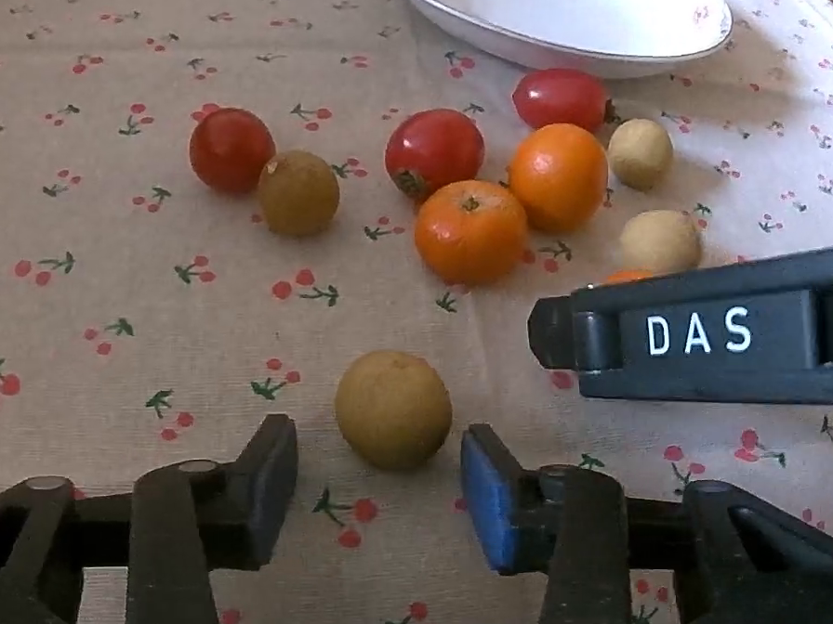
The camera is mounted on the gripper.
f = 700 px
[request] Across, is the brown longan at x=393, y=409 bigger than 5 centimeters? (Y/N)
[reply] N
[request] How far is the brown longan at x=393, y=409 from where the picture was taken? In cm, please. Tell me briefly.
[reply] That's 15.8 centimeters.
